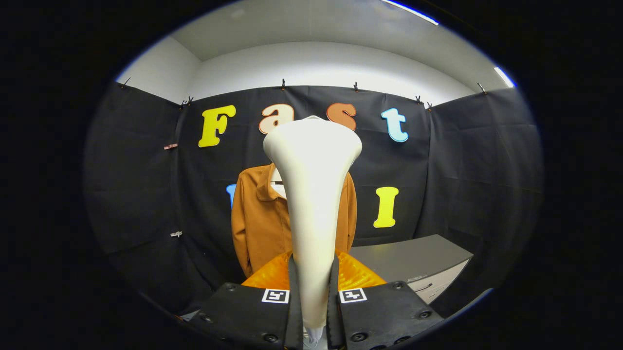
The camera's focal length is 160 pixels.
(1) Identify whichever of the point at column 355, row 274 and the point at column 352, row 176 lies farther from the camera.
Solution: point at column 352, row 176
(2) Say how far the point at column 261, row 124 is from the point at column 212, row 97. (in cm) Number only.
Solution: 57.0
(3) Is the point at column 373, row 136 at less than 190 cm from the camera? Write 1 for yes and 0 for no.
Solution: 1
(4) I'd like the distance from the camera to the point at column 255, row 85. (in cm) Number only.
Solution: 91.7
(5) How far is the point at column 261, row 124 from me, looking through this camera? (in cm) Number only.
Solution: 89.1
(6) Find the distance between the point at column 212, row 97 and the camera. (in cm) Number only.
Solution: 86.9
(7) Estimate how far from the lens the point at column 407, row 111 is. (in cm) Number only.
Solution: 94.8
(8) Distance from the point at column 407, row 111 to the point at column 255, row 85? (in cm) Number only.
Solution: 116.3
